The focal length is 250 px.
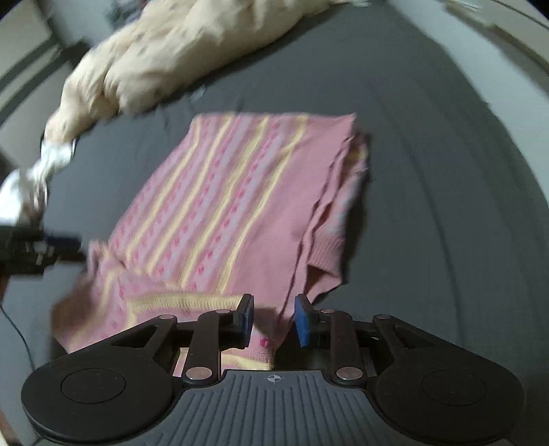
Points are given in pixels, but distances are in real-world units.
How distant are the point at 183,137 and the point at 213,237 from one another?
0.232 m

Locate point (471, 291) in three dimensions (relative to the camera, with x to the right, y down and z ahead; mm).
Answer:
(166, 45, 166)

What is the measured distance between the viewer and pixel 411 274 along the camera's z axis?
190mm

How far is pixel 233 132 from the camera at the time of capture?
29.8cm

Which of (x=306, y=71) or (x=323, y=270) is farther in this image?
(x=306, y=71)

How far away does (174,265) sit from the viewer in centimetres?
24.5

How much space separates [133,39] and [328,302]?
83.3cm

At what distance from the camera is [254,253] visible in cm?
22.4

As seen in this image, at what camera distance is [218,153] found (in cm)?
29.5

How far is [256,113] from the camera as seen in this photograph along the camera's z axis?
1.202 ft

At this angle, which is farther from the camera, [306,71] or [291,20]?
[291,20]

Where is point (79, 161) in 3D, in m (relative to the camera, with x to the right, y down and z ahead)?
(-0.497, -0.196, 0.498)

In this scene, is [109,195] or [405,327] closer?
[405,327]

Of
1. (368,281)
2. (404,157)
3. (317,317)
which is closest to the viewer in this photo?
(317,317)

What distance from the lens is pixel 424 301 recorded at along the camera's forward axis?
17.6cm

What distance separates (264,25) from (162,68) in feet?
0.911

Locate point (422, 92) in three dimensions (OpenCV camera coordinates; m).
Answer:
(0.236, -0.231, 0.309)

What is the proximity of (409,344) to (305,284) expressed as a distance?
135mm

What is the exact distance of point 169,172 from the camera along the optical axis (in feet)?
1.065

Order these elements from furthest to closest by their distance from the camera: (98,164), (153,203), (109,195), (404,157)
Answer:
(98,164)
(109,195)
(153,203)
(404,157)

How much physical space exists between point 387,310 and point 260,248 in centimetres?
11.9

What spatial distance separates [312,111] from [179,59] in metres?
0.327

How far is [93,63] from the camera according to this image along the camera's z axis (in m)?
0.458
